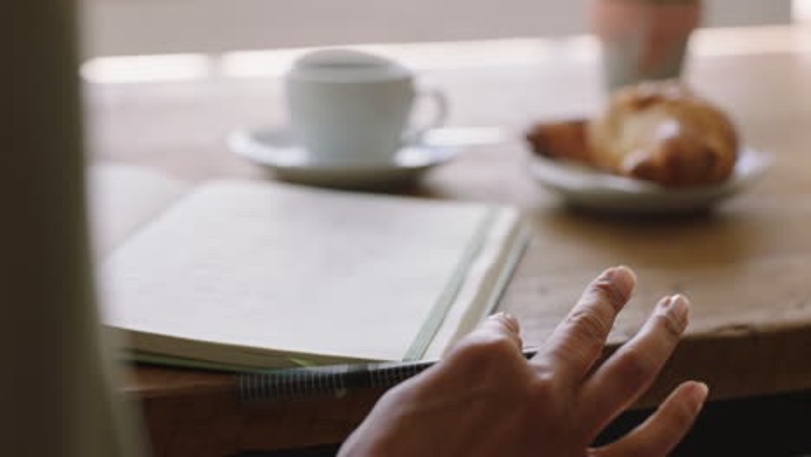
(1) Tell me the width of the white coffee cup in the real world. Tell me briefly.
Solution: Probably around 2.9 inches.
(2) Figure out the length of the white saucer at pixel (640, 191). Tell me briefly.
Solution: 5.5 inches.
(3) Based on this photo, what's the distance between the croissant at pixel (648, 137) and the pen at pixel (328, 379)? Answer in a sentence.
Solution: I get 14.0 inches.
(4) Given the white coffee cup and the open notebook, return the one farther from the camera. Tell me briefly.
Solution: Looks like the white coffee cup.
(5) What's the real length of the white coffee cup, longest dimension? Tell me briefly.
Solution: About 4.1 inches.
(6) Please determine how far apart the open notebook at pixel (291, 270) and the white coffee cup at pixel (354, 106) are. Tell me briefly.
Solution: Close to 9.1 inches.
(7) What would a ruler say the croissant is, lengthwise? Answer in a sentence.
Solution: It measures roughly 5.1 inches.
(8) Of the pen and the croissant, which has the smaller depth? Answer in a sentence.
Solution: The closer one is the pen.
